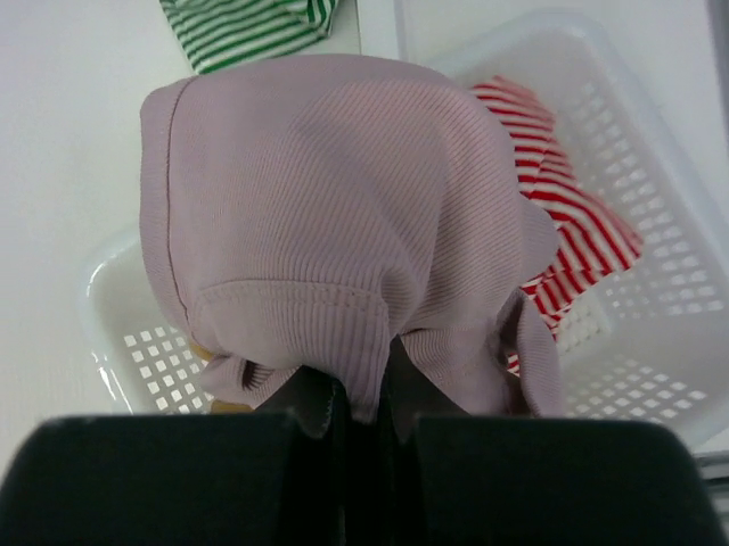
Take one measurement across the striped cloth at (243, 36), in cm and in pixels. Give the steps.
True size ≈ 11.8 cm
Opposite edges: (177, 36), (326, 36)
Size in the image = 326 − 177 = 149 px
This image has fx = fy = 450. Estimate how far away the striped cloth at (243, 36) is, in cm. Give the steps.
Distance = focal length × true size / size in the image = 450 × 11.8 / 149 = 35.6 cm
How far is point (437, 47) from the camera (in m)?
0.365
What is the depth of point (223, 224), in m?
0.124
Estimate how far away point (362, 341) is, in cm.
10.7
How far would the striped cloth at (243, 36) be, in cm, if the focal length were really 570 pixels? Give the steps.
Distance = focal length × true size / size in the image = 570 × 11.8 / 149 = 45.1 cm
